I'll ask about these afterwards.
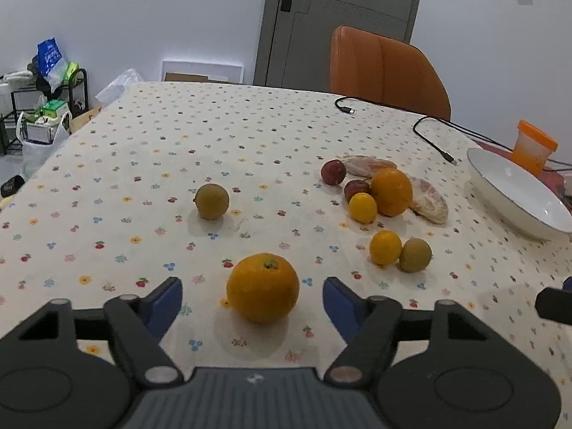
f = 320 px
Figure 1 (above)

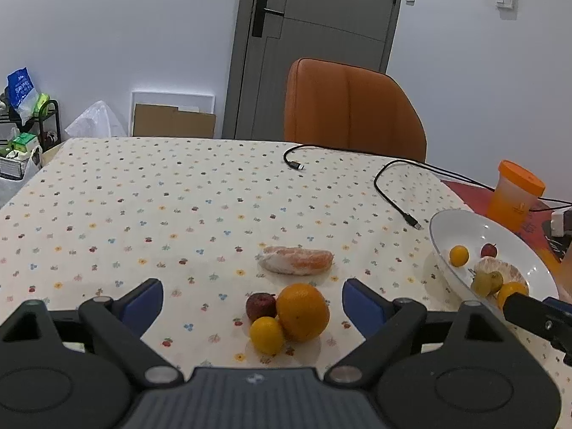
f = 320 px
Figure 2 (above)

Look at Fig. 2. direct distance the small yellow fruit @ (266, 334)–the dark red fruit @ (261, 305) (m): 0.03
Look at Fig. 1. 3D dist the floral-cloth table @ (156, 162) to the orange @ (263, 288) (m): 0.20
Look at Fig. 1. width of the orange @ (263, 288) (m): 0.04
